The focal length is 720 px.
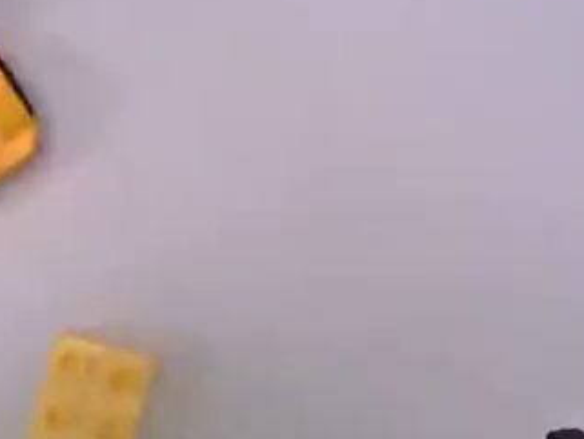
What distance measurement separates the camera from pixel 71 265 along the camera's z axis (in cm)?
23.0

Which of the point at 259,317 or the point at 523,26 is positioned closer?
the point at 259,317

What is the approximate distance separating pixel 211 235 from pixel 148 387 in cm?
5.5

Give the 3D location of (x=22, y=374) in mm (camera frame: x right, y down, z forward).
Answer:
(-88, 51, 224)

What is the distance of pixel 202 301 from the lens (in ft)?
0.780

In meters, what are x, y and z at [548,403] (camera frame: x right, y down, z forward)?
(0.087, 0.063, 0.257)

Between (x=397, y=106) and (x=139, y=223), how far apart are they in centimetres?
9.9

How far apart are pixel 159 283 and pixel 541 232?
0.135 metres

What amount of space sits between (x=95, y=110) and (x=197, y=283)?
6.8 cm

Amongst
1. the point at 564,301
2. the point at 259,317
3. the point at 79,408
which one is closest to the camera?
the point at 79,408

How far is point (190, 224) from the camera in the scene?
239mm

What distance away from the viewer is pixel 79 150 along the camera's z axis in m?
0.235

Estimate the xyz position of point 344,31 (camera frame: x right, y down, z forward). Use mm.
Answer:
(18, -66, 257)

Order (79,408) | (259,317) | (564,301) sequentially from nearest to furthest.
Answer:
1. (79,408)
2. (259,317)
3. (564,301)

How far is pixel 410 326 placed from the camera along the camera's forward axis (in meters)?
0.251

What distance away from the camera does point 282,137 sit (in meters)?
0.249

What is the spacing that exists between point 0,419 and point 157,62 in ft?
0.427

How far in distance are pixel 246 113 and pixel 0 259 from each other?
9.7 centimetres

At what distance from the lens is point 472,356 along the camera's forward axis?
25.4 cm

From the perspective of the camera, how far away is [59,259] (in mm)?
230

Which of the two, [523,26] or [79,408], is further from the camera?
[523,26]

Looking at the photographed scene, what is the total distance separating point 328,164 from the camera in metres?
0.251

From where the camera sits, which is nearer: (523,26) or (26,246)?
(26,246)
